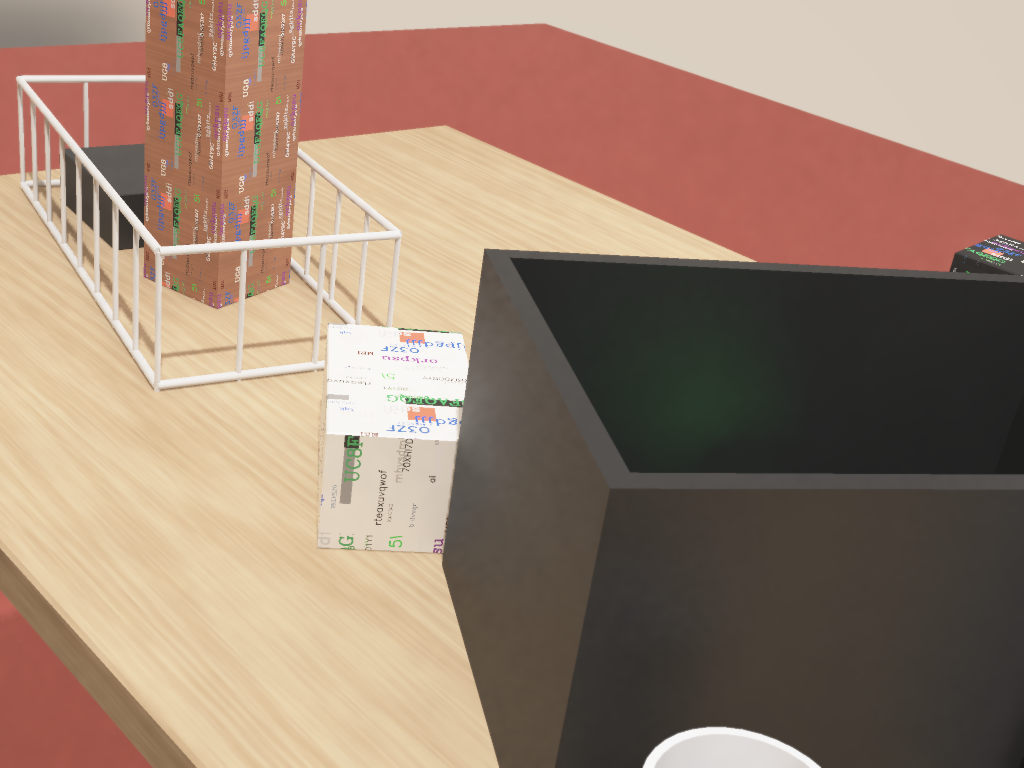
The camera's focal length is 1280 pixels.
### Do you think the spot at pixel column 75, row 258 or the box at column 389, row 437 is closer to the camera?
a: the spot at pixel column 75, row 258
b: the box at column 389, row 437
b: the box at column 389, row 437

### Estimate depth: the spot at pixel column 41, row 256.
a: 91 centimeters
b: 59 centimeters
a: 91 centimeters

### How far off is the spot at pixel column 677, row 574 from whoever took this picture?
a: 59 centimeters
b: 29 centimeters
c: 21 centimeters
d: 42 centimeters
d: 42 centimeters

